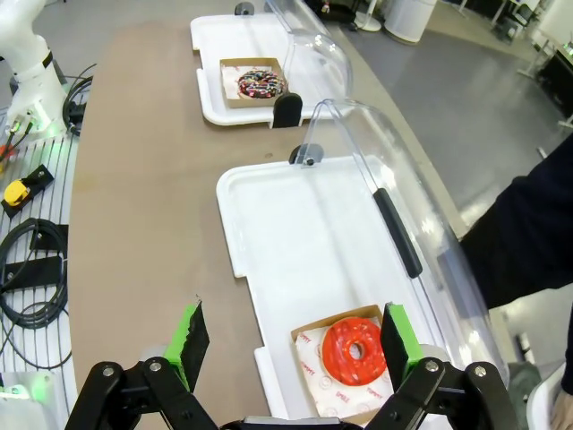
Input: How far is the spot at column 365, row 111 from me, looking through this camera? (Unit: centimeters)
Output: 40.6 cm
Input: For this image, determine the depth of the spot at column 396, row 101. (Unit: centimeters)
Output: 220.8 cm
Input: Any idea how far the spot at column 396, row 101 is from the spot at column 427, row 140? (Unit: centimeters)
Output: 40.0 cm
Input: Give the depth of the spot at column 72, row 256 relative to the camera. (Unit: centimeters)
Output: 41.7 cm
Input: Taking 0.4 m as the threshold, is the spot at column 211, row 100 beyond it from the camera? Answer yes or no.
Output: yes
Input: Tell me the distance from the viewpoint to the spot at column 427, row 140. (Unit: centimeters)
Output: 204.9 cm
